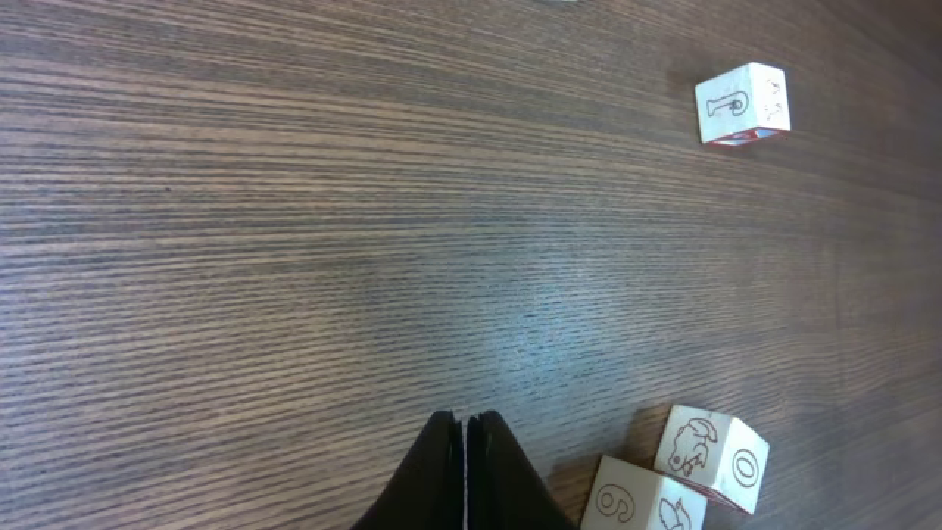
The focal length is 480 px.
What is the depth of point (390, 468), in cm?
14.6
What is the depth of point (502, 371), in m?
0.17
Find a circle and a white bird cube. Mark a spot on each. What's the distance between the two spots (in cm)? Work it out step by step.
Circle: pixel (744, 458), depth ≈ 19.0 cm
White bird cube: pixel (744, 117), depth ≈ 22.1 cm
Difference across the image ≈ 14.8 cm
Depth difference = 22.1 - 19.0 = 3.1 cm
Total distance = sqrt(difference across the image^2 + depth difference^2) = sqrt(14.8^2 + 3.1^2) = 15.1 cm
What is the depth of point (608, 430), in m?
0.19
